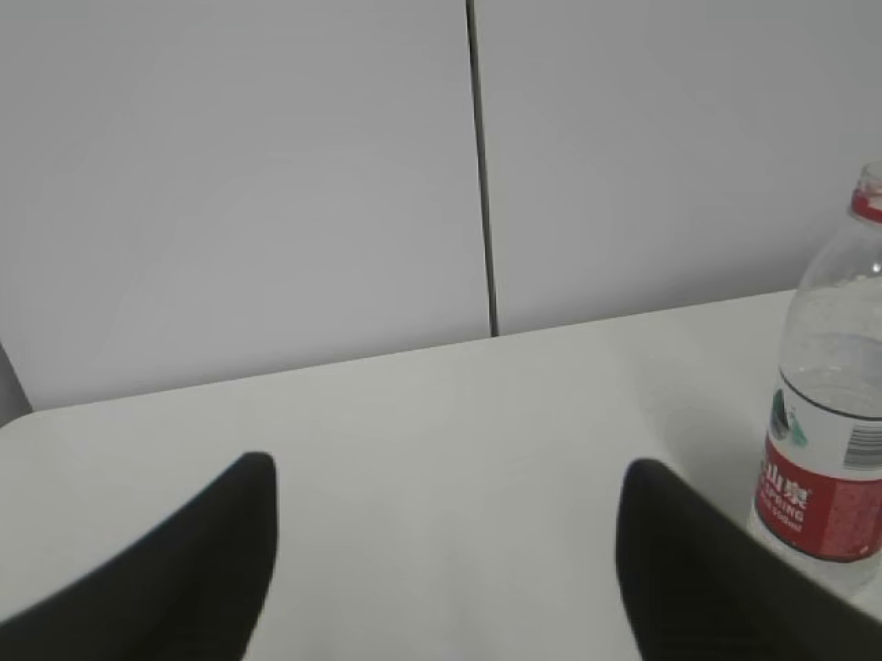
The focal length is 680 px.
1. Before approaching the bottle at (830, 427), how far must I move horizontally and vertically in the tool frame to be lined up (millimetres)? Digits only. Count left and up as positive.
[-163, -77]
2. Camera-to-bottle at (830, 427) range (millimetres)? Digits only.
293
